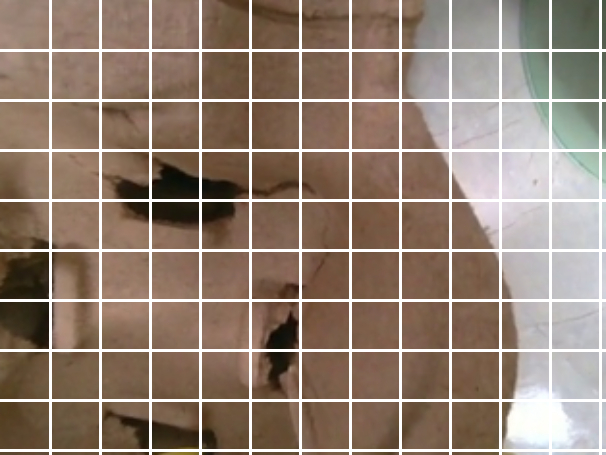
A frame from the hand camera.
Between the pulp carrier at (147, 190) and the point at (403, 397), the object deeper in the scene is the pulp carrier at (147, 190).
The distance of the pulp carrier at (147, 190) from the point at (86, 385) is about 0.041 m.
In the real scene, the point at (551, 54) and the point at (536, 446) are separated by 0.122 m, point to point.
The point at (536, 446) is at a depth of 0.187 m.
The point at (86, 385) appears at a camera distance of 0.117 m.
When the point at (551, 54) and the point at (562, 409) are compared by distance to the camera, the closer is the point at (551, 54).
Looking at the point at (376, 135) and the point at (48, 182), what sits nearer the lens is the point at (376, 135).
